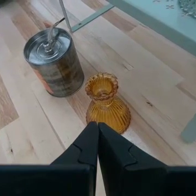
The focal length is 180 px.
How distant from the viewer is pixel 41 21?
434 mm

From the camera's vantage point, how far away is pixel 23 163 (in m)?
0.261

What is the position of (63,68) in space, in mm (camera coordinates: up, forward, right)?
(43, 258, -51)

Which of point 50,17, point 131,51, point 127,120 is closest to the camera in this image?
point 127,120

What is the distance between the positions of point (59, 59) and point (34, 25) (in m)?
0.252

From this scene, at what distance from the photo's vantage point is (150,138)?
0.257 m

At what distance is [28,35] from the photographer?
0.415m

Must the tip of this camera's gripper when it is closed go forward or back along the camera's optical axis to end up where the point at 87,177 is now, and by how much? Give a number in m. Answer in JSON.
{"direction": "back", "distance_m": 0.075}

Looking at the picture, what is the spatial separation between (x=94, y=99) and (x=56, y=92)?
119 millimetres

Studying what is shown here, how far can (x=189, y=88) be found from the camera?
28.8 cm

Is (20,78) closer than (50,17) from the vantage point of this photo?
Yes

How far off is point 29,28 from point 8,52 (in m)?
0.085

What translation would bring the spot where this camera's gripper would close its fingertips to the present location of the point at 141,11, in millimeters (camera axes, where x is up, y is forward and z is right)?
(98, 56, 40)

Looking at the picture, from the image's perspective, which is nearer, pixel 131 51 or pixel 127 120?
pixel 127 120

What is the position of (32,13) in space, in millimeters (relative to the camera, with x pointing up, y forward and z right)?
(228, 458, -177)

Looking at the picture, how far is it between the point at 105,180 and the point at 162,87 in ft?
0.784

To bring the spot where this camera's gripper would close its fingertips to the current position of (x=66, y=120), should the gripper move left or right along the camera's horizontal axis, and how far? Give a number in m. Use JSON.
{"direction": "left", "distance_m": 0.052}

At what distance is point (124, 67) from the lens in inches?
12.82

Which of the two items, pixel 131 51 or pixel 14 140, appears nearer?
pixel 14 140

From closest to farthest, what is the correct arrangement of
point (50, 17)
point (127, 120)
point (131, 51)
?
point (127, 120), point (131, 51), point (50, 17)

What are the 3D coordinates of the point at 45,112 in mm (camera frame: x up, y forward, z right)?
(-25, 301, -92)

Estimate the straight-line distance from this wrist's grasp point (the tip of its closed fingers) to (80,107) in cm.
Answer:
19.1

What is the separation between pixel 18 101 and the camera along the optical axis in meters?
0.320

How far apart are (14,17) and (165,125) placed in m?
0.463

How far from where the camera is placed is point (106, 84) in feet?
0.698

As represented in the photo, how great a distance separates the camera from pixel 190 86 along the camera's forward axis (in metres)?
0.290
